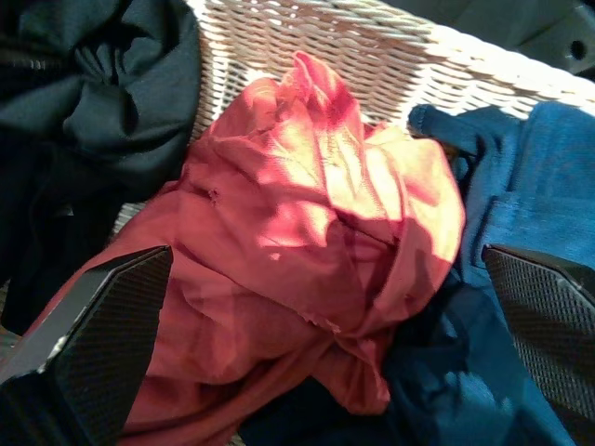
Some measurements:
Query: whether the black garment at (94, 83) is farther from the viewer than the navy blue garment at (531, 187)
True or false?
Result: True
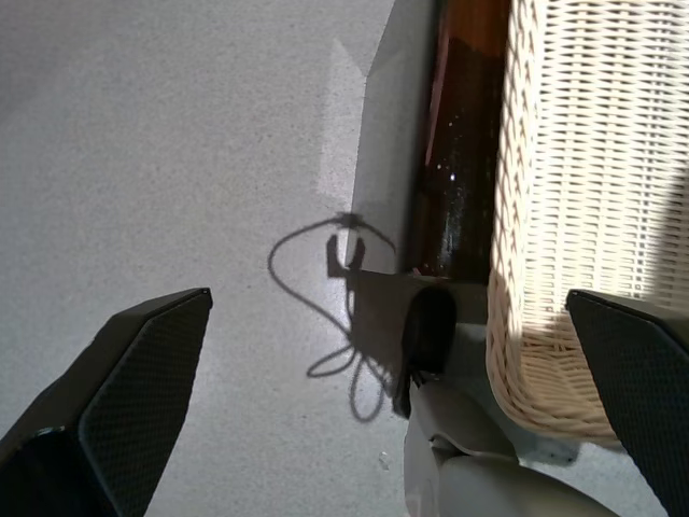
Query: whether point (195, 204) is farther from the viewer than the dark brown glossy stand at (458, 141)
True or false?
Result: True
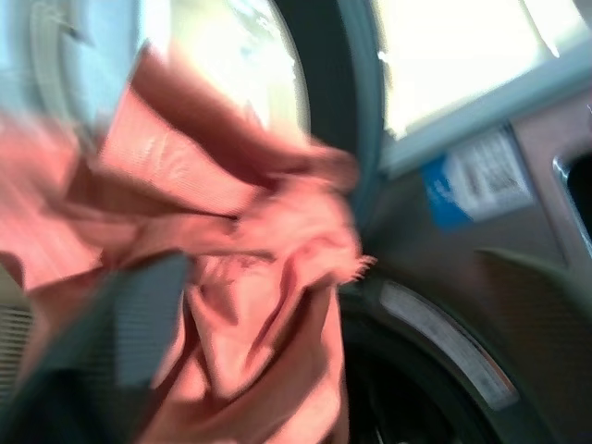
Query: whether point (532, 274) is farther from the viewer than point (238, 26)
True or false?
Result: False
